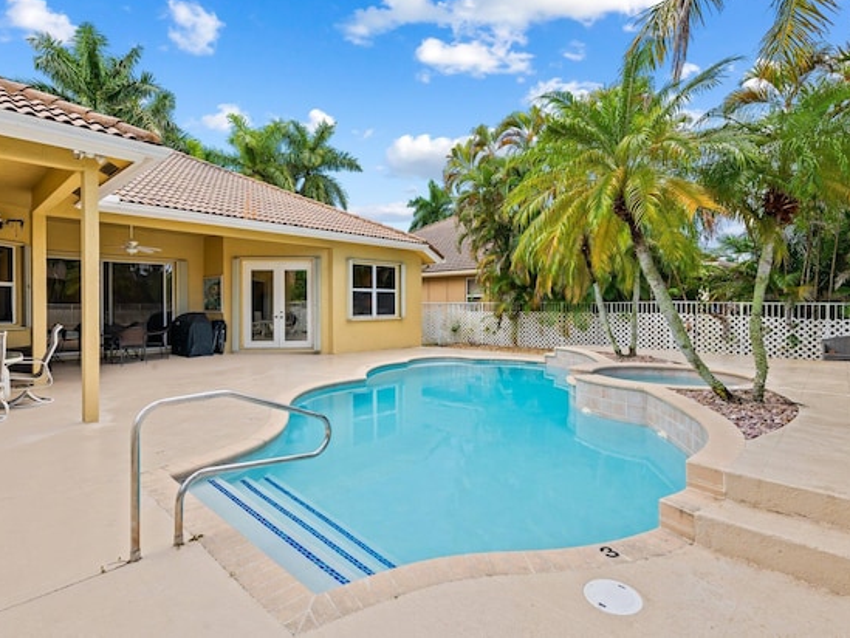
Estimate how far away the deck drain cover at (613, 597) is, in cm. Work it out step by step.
Edges: (582, 589), (643, 605)
Physical span: about 36.8 cm
Apparent span = sqrt((643 - 582)^2 + (605 - 589)^2) = 63 px
Focal length: about 480 px
Depth = focal length * physical span / apparent span = 480 * 36.8 / 63 = 280.4 cm
